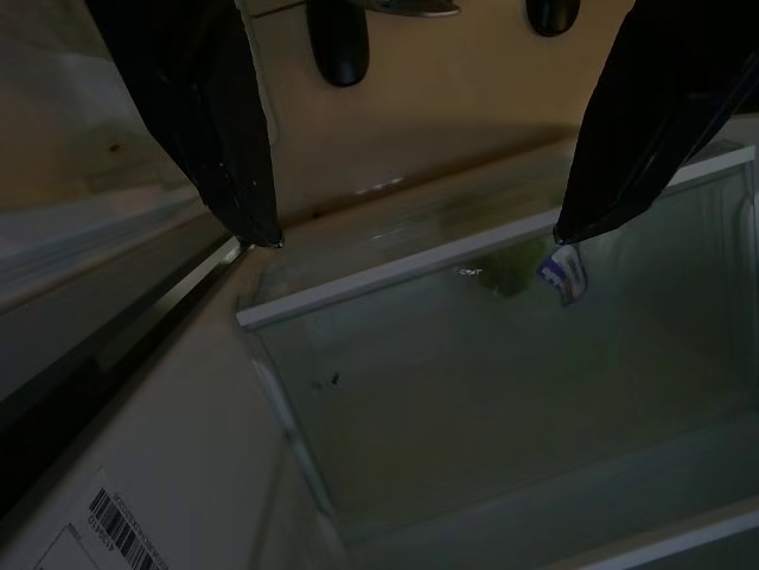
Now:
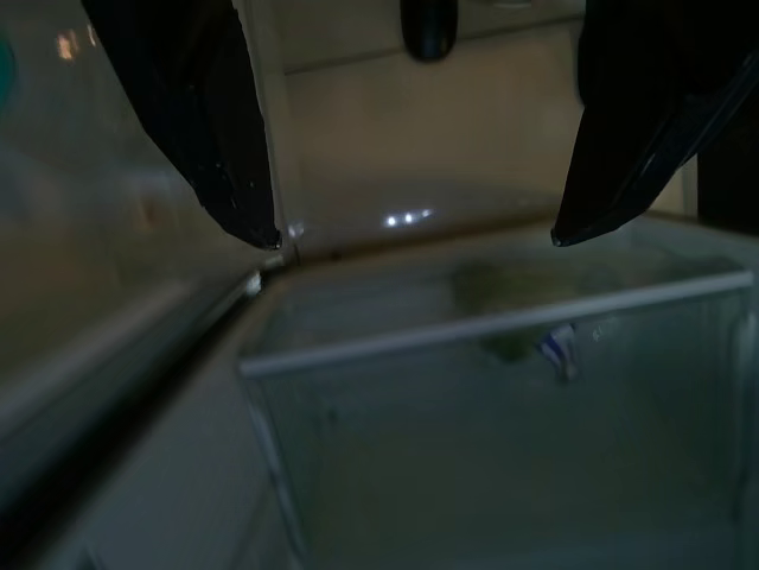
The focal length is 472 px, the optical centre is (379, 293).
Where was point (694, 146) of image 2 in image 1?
on the gripper
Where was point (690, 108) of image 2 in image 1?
on the gripper
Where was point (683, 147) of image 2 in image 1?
on the gripper
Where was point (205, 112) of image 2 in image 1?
on the gripper
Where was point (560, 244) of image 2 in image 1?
on the gripper
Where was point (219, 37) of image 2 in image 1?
on the gripper
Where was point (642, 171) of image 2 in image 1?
on the gripper
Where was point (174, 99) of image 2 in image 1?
on the gripper
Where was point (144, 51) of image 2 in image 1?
on the gripper
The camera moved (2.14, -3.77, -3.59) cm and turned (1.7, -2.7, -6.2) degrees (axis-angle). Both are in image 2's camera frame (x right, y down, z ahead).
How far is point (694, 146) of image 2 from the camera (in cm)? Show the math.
Same point in image 1: it moves with the camera, so can't triangulate
Depth by eye ≈ 7.4 cm
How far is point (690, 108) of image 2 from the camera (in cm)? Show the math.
Same point in image 1: it moves with the camera, so can't triangulate
Depth by eye ≈ 6.8 cm
